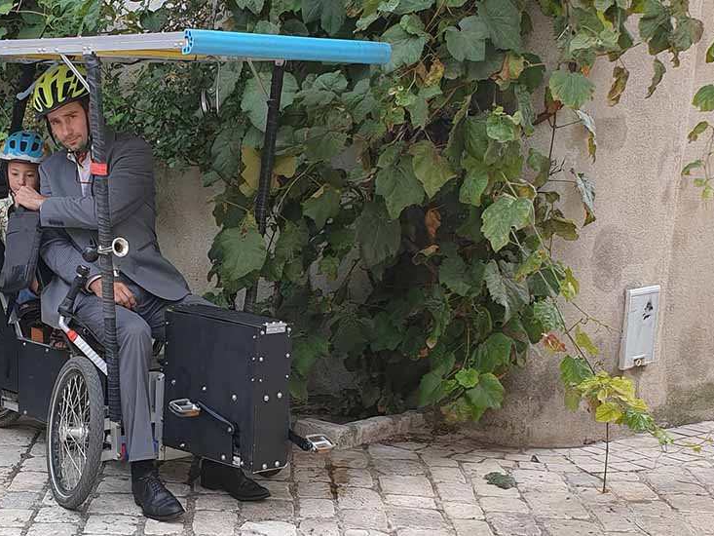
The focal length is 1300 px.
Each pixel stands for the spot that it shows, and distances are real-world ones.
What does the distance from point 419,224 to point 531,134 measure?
75 cm

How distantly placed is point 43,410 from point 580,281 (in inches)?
97.4

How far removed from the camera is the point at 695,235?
669cm

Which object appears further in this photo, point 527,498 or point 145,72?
point 145,72

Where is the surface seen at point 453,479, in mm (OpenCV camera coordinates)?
(416, 914, 5627)

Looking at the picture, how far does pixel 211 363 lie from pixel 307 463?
1.00m

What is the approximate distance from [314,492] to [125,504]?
0.77m

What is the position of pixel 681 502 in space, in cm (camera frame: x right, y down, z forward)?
(137, 99, 552)

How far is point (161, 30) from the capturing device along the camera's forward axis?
5.92 meters

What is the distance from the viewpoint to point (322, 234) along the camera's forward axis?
5.87 metres

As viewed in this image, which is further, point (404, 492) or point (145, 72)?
point (145, 72)

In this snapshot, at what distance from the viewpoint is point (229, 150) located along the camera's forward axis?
18.6 ft

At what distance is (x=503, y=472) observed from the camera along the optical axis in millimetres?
5766

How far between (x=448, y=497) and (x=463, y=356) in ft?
2.49

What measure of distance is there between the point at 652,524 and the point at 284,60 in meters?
2.38

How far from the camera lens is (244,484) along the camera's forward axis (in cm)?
519

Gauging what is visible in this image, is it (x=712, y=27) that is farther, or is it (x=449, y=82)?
(x=712, y=27)

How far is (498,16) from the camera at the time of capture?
5.22 m

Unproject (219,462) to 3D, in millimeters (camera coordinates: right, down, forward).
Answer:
(-520, 735, 4936)

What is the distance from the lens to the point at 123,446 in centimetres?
496

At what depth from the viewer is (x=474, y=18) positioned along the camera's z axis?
5.21 metres
